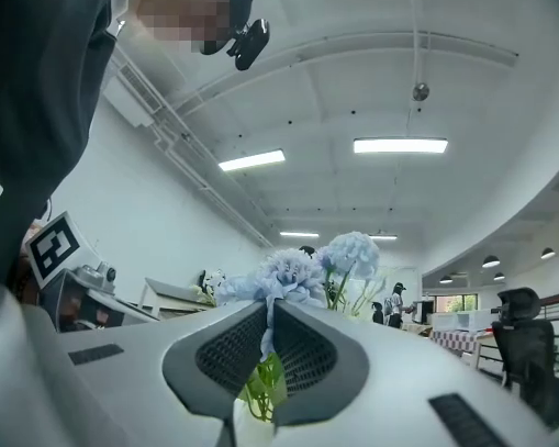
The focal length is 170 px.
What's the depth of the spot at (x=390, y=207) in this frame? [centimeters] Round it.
426
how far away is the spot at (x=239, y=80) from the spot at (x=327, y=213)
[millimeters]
4333
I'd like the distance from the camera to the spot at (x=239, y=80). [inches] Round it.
76
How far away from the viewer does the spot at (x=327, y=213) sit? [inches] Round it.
207
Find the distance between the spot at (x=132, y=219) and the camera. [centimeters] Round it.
248
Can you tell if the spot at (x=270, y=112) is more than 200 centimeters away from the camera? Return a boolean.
true
